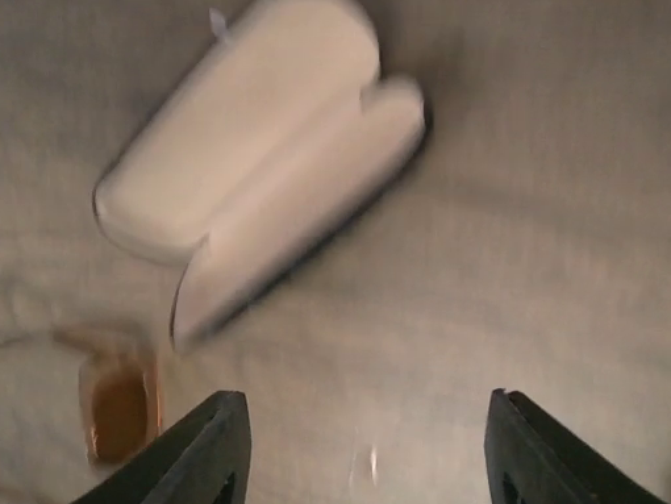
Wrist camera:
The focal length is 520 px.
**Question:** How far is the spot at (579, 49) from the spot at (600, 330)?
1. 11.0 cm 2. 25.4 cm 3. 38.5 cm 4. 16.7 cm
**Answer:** 1

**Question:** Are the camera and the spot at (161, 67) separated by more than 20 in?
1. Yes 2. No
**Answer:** 2

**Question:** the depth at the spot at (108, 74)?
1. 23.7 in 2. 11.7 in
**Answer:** 2

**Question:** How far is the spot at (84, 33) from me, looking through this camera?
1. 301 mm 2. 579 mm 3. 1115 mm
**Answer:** 1

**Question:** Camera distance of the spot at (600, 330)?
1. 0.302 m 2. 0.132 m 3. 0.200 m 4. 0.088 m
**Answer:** 3

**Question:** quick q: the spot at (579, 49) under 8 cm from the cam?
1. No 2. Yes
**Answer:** 1

